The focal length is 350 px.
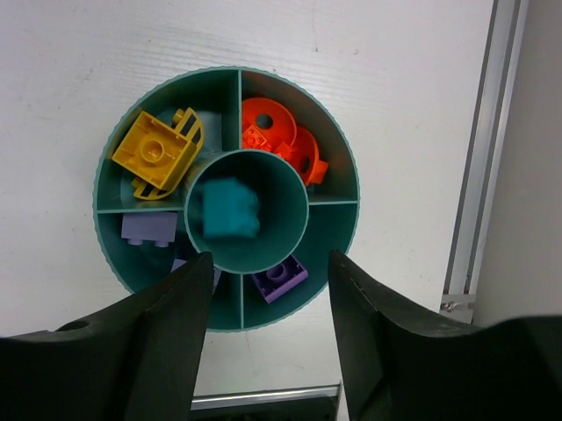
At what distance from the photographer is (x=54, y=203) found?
0.249m

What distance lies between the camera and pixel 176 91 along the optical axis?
19.3 centimetres

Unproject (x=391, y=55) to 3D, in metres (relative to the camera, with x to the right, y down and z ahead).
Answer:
(0.098, -0.142, 0.311)

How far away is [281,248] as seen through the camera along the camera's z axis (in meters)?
0.188

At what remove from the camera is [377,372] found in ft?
0.238

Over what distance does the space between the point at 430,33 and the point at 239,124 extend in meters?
0.241

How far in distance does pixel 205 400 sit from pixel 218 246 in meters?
0.193

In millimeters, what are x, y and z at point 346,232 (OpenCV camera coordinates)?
(41, 13, 222)

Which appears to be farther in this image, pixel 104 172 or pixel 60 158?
pixel 60 158

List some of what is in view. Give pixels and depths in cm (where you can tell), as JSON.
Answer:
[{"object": "bowl", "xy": [337, 132], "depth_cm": 20.7}, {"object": "teal brick", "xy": [227, 210]}]

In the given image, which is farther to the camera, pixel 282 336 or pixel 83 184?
pixel 282 336

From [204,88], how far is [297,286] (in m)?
0.137

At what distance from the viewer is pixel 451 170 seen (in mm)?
349

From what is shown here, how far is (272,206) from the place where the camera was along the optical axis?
0.757 feet

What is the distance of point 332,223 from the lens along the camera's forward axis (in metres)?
0.238

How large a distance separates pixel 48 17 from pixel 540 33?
18.07 inches

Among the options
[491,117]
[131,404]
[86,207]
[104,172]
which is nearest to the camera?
[131,404]

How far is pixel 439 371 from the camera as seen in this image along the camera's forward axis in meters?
0.050
